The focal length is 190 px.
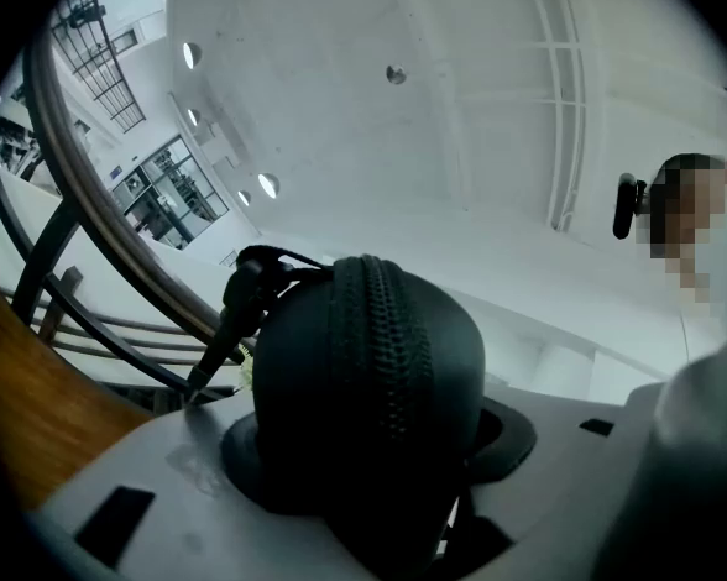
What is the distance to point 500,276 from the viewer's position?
137.3cm

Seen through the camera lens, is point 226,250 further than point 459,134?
Yes

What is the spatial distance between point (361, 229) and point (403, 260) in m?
1.093

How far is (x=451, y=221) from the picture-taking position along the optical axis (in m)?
2.081

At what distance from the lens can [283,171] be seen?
150.76 inches

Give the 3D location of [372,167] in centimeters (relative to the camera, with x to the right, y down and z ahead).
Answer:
(12.6, -195.0, 262.7)

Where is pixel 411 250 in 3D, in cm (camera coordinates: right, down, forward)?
(53.2, -45.2, 202.2)

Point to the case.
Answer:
[365,376]

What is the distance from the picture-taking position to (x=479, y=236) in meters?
1.752

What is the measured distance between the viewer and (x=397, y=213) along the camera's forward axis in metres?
2.671

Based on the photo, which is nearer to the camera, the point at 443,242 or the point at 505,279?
the point at 505,279

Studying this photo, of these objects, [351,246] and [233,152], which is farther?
[233,152]

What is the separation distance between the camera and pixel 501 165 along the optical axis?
1.513 m

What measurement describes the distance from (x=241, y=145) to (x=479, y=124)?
18.091ft

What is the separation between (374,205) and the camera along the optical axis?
308.0cm

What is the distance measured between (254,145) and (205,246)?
128.55 inches

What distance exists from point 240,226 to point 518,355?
7.776m

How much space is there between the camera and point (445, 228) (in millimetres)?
2040
